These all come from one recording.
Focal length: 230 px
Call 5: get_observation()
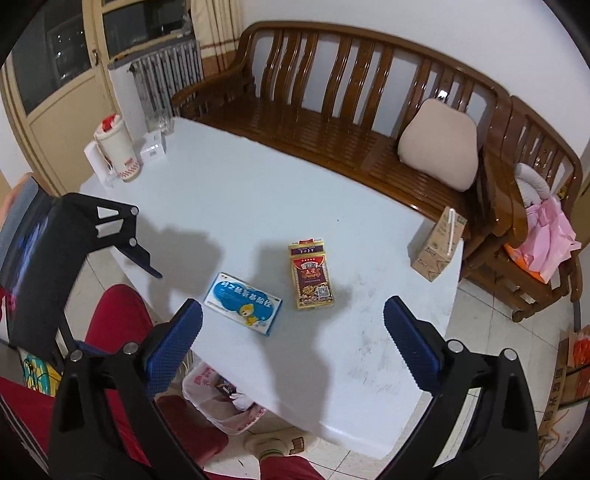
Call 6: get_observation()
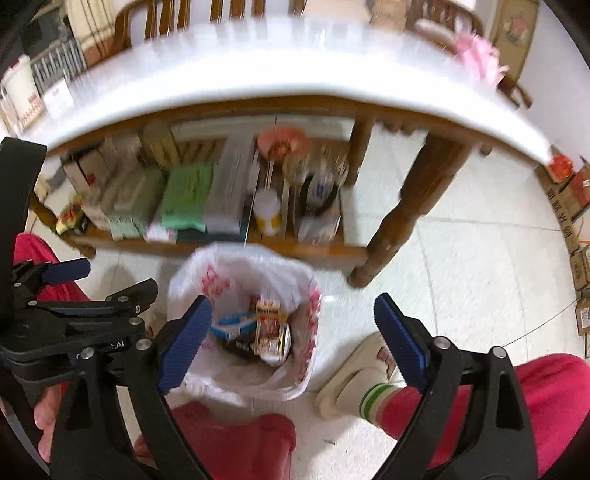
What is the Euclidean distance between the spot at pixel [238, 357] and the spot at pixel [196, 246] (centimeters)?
24.2 centimetres.
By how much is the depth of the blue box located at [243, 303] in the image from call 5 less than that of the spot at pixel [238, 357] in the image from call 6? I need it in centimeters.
8.5 centimetres.
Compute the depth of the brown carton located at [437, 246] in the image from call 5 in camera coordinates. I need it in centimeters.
32.2 centimetres.
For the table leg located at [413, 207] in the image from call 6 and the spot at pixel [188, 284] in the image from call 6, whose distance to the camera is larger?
The spot at pixel [188, 284] in the image from call 6.
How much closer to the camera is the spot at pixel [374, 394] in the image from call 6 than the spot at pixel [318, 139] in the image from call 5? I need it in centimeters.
73.9 centimetres.
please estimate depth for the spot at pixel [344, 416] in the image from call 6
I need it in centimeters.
39.9 centimetres.
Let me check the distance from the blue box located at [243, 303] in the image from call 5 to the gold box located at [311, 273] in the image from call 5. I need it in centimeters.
11.4 centimetres.
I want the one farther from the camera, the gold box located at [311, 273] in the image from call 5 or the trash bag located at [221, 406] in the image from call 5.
The trash bag.
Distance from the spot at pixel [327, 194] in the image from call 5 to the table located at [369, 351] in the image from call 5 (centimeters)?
32.9 centimetres.
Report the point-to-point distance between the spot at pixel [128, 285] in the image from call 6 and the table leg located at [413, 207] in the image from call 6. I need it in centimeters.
74.2 centimetres.
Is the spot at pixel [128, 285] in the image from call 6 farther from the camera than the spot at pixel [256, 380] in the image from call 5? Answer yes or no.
Yes.
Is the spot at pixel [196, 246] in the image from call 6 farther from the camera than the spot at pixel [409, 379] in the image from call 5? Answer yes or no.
Yes.
